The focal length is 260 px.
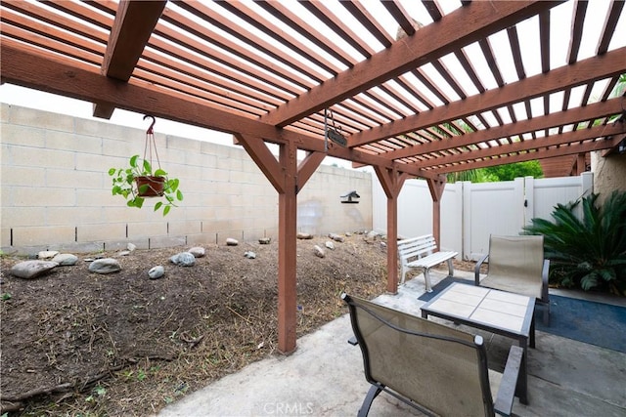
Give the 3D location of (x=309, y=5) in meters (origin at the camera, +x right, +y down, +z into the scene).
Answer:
(-0.02, -1.03, 1.30)

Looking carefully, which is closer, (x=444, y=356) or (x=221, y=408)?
(x=444, y=356)

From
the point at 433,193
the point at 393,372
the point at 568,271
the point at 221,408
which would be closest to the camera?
the point at 393,372

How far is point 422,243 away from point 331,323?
2890mm

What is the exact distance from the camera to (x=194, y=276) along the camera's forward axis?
3.08 meters

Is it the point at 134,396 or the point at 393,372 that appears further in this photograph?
the point at 134,396

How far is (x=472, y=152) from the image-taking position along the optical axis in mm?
4430

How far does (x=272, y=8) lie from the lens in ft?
4.28

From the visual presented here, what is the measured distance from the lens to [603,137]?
3648 mm

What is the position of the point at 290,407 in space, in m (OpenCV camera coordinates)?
(-0.16, 1.42, 1.84)

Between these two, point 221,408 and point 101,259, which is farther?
point 101,259

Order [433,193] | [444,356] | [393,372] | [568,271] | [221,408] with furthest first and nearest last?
1. [433,193]
2. [568,271]
3. [221,408]
4. [393,372]
5. [444,356]

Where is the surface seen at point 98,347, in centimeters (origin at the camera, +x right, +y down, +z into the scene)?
(-176, 114, 212)

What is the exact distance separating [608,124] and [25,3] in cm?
564

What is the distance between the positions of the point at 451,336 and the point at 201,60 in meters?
2.20

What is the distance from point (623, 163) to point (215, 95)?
20.6 feet

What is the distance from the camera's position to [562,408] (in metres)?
1.80

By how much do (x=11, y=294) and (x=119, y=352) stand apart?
104cm

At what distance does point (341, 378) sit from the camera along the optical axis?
216cm

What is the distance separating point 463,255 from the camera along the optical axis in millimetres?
6332

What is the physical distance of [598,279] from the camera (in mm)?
3959

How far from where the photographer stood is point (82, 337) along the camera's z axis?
83.4 inches

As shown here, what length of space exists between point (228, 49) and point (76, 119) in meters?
2.56
